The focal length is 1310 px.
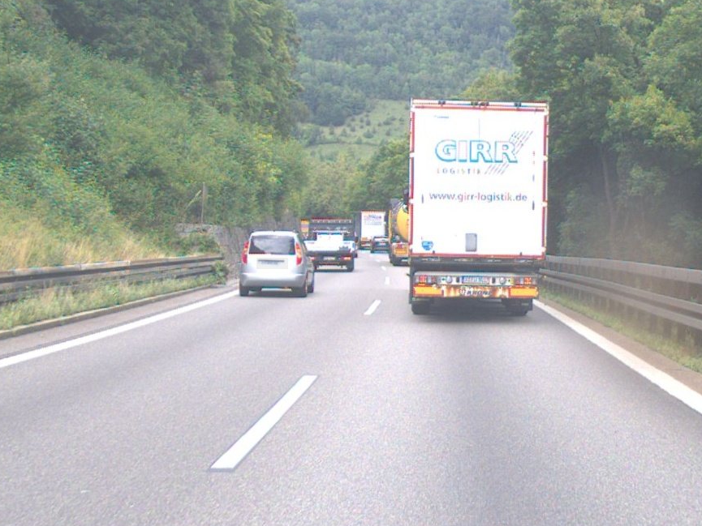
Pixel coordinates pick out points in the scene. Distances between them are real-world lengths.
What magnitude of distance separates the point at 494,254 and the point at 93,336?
24.1 feet

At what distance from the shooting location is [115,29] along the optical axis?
174 feet

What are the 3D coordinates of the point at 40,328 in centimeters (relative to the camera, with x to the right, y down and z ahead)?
(-483, 98, 2123)

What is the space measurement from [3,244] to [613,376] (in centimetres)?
1506

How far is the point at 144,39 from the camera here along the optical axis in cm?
5293

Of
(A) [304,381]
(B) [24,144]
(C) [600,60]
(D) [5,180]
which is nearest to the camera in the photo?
(A) [304,381]

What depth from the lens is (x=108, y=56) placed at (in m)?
51.4

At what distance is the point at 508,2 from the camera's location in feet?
181

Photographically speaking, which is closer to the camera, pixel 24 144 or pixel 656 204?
pixel 24 144

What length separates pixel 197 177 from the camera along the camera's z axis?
140ft

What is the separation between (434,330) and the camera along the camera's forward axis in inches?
866

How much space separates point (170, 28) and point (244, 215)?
9.49 meters

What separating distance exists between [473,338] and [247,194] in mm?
32594

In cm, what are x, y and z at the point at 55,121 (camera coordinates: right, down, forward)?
(-881, -406, 4060)

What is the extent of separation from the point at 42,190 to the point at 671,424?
85.2ft

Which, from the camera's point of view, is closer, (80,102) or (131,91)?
(80,102)

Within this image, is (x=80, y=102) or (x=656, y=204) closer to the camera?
(x=80, y=102)

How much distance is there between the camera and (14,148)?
35.5m

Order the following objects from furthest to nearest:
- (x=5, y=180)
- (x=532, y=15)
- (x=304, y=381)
(x=532, y=15) → (x=5, y=180) → (x=304, y=381)

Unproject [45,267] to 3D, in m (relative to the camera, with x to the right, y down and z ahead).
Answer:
(-5.23, 0.07, 23.34)

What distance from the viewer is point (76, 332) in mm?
20656

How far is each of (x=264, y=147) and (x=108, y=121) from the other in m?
17.7

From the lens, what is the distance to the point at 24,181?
34267 millimetres
